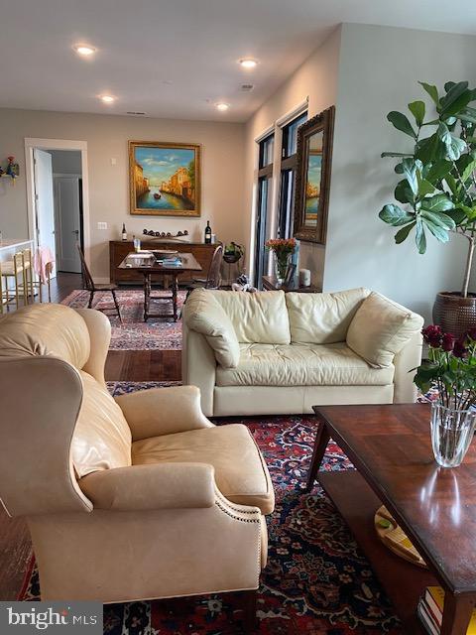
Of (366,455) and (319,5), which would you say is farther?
(319,5)

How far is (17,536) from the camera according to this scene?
2.04m

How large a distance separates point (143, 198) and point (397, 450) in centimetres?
743

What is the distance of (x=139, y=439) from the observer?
209 cm

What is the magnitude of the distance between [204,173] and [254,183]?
1.20m

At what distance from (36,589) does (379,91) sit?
4.20 meters

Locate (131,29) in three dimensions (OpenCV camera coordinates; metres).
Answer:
(-0.92, -2.49, 4.16)

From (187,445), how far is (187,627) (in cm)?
61

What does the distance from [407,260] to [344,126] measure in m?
1.32

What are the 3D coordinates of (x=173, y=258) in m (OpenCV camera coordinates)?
(-0.84, -0.76, 6.21)

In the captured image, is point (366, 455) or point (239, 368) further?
point (239, 368)

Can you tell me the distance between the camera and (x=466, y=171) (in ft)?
12.0

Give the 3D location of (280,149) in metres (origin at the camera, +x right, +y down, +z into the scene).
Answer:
(0.54, -2.15, 6.16)

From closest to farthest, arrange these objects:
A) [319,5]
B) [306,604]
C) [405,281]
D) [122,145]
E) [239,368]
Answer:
1. [306,604]
2. [239,368]
3. [319,5]
4. [405,281]
5. [122,145]

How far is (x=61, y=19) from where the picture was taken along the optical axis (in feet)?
13.1

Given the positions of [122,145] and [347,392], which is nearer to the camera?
[347,392]

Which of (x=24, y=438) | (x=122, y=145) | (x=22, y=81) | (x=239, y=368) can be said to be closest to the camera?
(x=24, y=438)

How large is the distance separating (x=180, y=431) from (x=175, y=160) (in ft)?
23.4

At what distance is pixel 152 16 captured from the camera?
153 inches

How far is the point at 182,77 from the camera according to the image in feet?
18.6

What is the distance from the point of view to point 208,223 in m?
8.74

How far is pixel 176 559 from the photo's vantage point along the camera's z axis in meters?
1.50

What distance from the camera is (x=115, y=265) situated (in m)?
8.27
